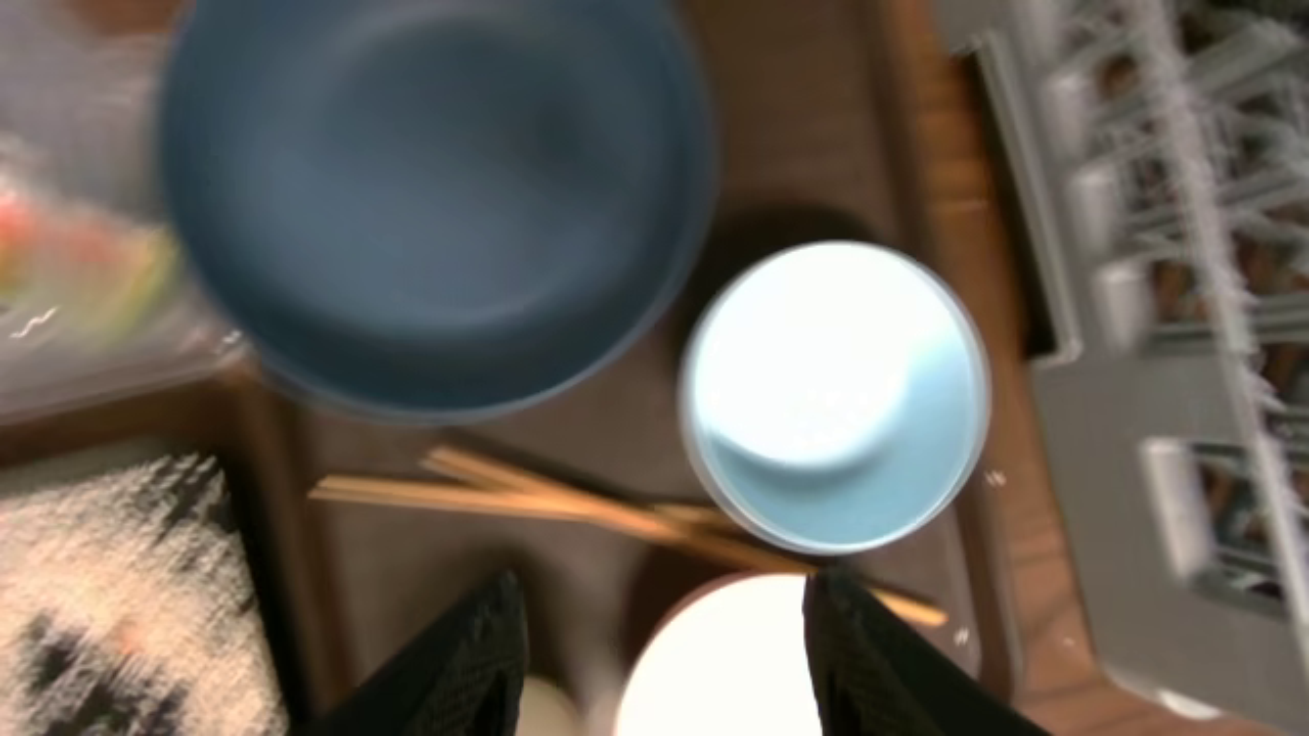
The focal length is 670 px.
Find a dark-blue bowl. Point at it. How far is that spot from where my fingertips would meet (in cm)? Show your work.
Where the fingertips would meet: at (652, 604), depth ≈ 9.5 cm
Dark-blue bowl: at (438, 156), depth ≈ 29.1 cm
Ahead = object depth − fingertip depth = 29.1 − 9.5 = 19.6 cm
Right of the fingertips ≈ -9.6 cm
Down from the fingertips ≈ -12.7 cm
Distance = √(ahead² + right² + down²) = √(19.6² + (-9.6)² + (-12.7)²) = 25.3 cm
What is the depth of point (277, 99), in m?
0.269
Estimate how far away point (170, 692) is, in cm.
27.2
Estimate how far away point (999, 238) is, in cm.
32.0
